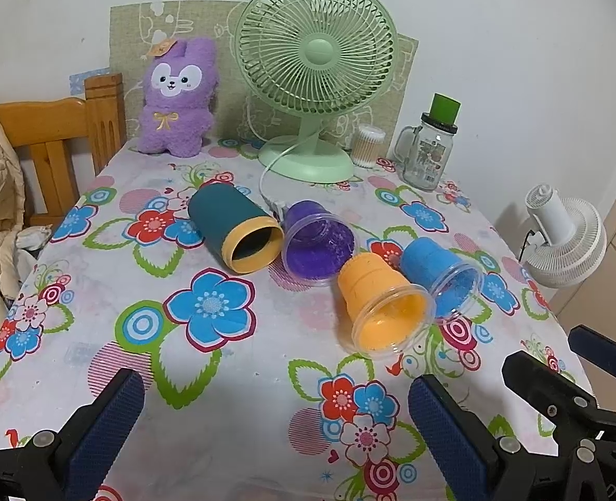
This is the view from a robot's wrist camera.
Operator: Camera distance of the spot at pixel (485, 364)? Use mm. No need to be exact.
Robot: 291 millimetres
Operator: Measure the spot at pixel (338, 17) to the spot at pixel (485, 364), straight line. Use mm. No need to be exact.
Robot: 443 millimetres
Operator: I'm wondering how far the spot at pixel (429, 48) is from the spot at pixel (346, 326). Use mm. No need to be exact.
Robot: 605 millimetres
